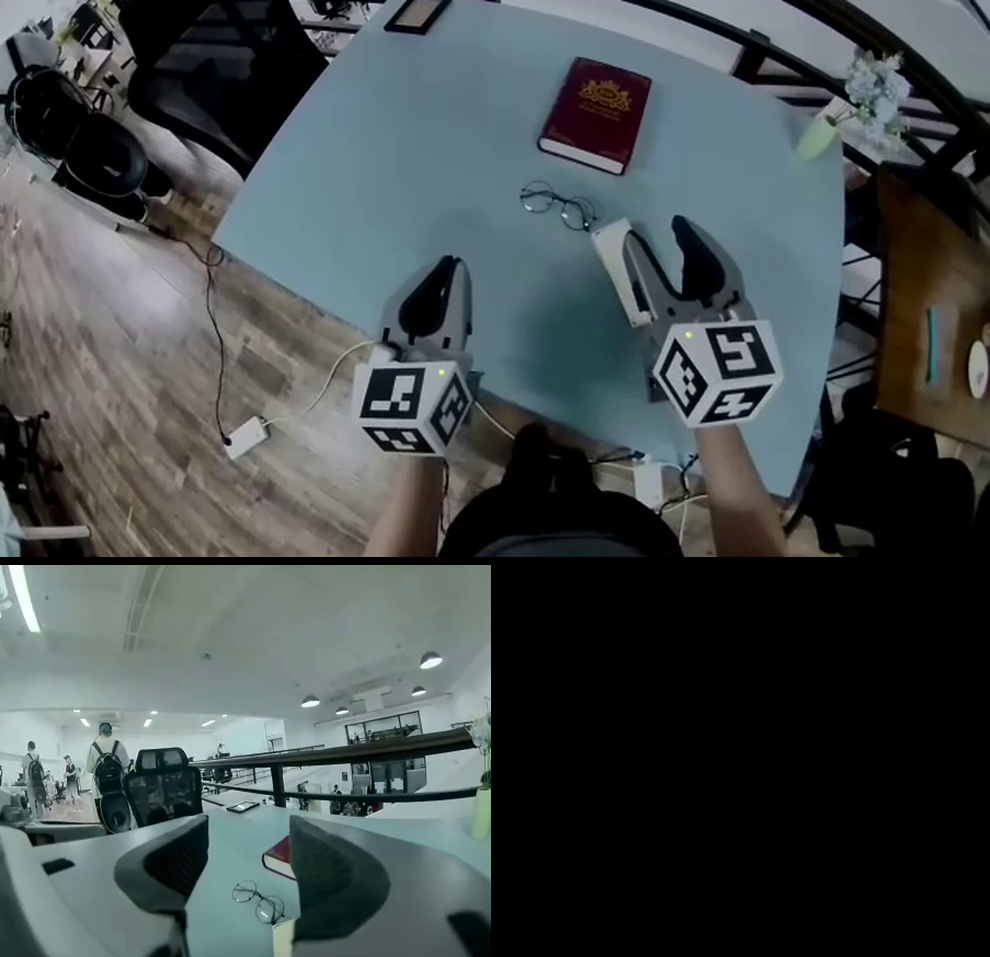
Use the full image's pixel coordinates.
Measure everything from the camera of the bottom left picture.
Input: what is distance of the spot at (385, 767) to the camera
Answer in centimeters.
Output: 550.5 centimeters.
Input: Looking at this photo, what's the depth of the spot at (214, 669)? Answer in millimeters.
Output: The depth is 3621 millimeters.
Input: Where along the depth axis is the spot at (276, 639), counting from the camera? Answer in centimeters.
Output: I'd estimate 297.0 centimeters.
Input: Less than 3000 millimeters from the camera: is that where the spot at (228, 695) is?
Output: no
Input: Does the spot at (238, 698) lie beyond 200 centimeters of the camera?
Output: yes
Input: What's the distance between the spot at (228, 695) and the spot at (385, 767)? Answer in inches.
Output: Roughly 259.1 inches in a straight line.
